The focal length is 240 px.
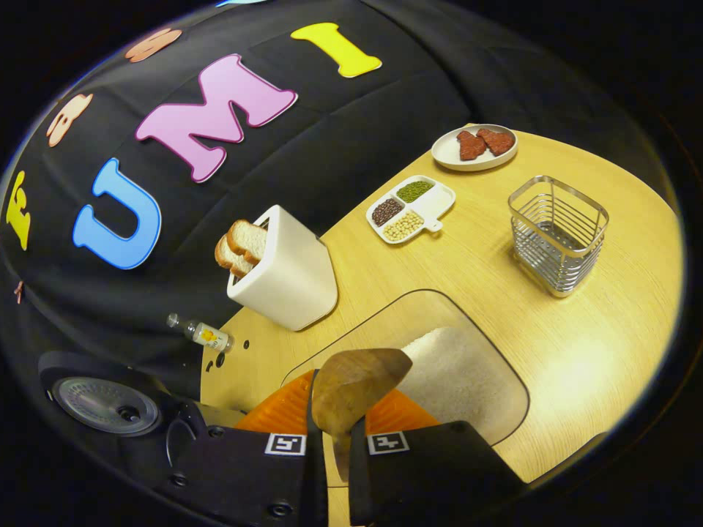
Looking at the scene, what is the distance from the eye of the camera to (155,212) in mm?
441

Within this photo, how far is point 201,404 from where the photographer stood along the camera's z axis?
243 mm

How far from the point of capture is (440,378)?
217 mm

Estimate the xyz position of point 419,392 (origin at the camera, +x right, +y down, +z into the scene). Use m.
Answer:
(0.080, 0.162, 0.217)

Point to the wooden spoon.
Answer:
(354, 387)

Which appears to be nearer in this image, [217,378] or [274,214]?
[274,214]

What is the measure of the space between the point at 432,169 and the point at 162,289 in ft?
2.676

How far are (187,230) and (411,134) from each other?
72.1cm

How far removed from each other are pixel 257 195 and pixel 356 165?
285 millimetres

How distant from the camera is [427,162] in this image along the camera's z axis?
1.636ft

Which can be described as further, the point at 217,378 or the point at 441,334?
the point at 217,378

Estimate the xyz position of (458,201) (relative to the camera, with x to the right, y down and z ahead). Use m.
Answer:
(0.190, -0.123, 0.371)

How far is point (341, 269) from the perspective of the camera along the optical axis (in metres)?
0.459

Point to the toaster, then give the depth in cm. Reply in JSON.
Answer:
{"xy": [284, 271], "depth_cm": 32.3}

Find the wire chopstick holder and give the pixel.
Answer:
(557, 233)

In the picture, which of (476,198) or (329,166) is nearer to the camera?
(476,198)

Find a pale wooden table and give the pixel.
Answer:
(566, 350)

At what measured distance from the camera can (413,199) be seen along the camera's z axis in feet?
1.422

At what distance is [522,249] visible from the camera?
0.713 ft

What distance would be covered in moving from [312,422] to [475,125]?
0.644 meters

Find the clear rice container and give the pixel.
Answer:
(492, 366)

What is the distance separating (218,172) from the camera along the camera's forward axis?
1.562 ft
